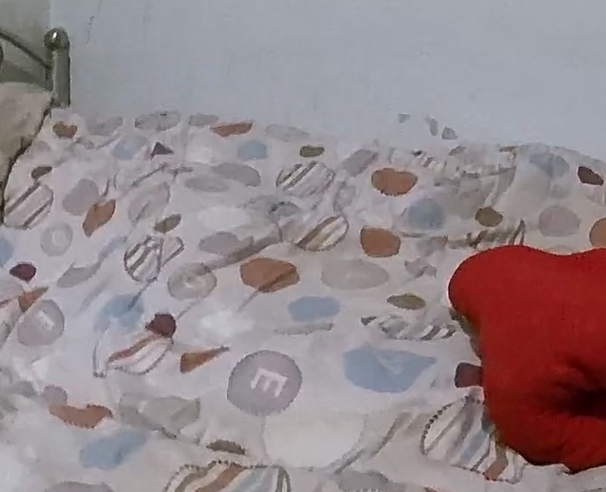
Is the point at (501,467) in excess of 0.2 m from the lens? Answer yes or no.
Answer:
yes
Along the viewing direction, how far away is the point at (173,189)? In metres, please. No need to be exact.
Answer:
0.81
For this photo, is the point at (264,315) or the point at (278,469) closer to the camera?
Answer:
point at (278,469)
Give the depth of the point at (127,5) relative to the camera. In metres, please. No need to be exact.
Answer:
1.88
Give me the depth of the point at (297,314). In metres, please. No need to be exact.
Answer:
0.59
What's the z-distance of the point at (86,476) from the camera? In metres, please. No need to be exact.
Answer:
0.38
